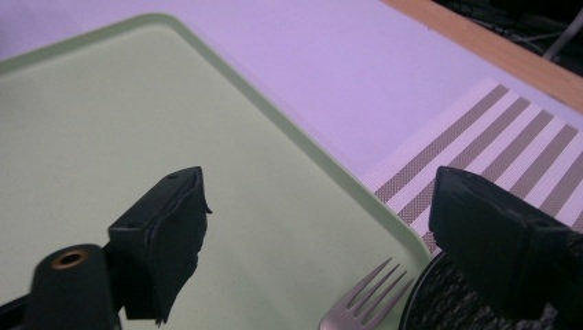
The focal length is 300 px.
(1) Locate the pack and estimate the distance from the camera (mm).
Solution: I can't spot any pack.
